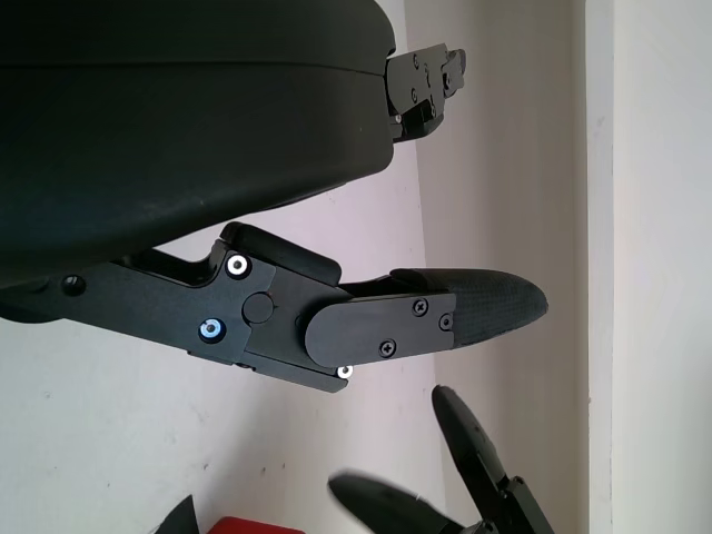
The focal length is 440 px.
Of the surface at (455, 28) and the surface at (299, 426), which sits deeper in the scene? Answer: The surface at (455, 28), it's more distant.
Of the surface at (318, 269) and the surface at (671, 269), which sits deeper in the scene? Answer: The surface at (671, 269), it's more distant.
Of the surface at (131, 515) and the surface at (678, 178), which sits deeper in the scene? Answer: The surface at (678, 178), it's more distant.
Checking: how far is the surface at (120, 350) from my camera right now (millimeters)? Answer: Estimated at 166 millimeters.
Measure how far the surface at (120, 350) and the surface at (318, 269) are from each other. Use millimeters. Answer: roughly 120 millimeters
